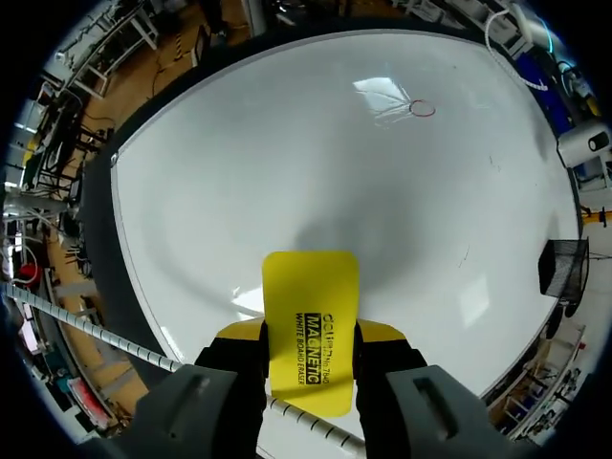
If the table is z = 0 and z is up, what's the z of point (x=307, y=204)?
0.000 m
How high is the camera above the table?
0.161 m
